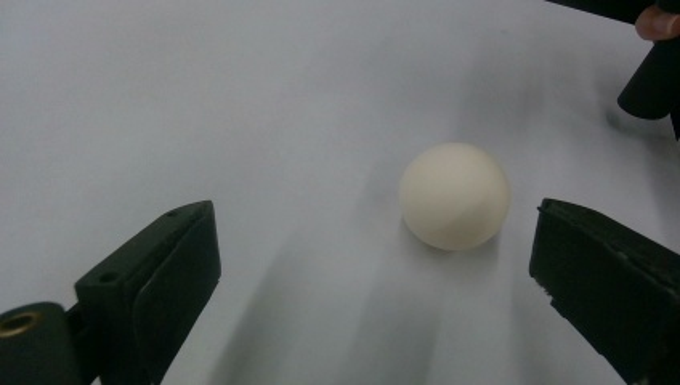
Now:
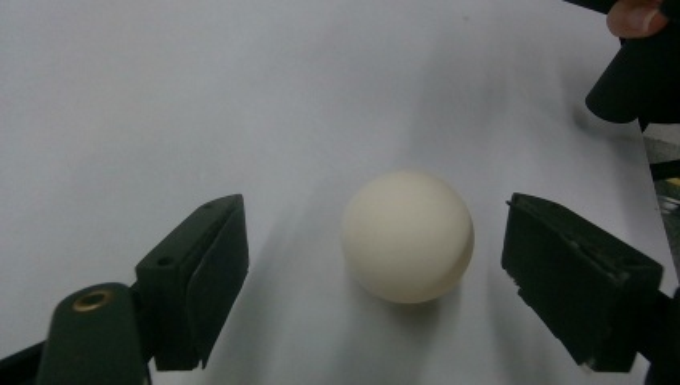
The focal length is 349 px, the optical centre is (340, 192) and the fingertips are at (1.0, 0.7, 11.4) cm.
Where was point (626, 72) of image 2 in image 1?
[656, 72]
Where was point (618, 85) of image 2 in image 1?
[646, 84]
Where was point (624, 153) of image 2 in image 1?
[658, 150]
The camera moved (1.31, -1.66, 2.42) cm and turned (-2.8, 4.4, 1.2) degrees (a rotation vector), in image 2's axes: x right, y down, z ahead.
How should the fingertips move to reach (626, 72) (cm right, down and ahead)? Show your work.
In image 1: (656, 72)
Lens distortion: small, but the point shifts too little to triangulate reliably
Depth by eye ≈ 15.4 cm
Right of the camera ≈ 12.8 cm
Down from the camera ≈ -5.3 cm
From the fingertips = (right, down, depth) - fingertips = (12.8, -5.3, 15.4) - (1.0, 0.7, 11.4) = (11.8, -6.0, 4.0) cm
Would closing now pinch that exact spot? no
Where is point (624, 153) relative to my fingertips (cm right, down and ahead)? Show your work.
In image 1: (658, 150)
Lens distortion: small
With the camera's turn undone = (658, 150) rotated by (2.8, -4.4, -1.2) degrees = (613, 130)
Shift in y = 130 - 153 = -23 px
Pixels from centre = 130 - 192 = -62 px
Depth = (focal length × move down - pixels from centre × move ahead) / shift = (349 × (-1.66) - (-62) × 2.42) / (-23) = (-579.34 - (-150.04)) / (-23) = -429.3 / (-23) = 18.7 cm
Right of the camera ≈ 15.4 cm
Down from the camera ≈ -2.1 cm
From the fingertips = (right, down, depth) - fingertips = (15.4, -2.1, 18.7) - (1.0, 0.7, 11.4) = (14.4, -2.8, 7.3) cm
Would closing now pinch that exact spot? no
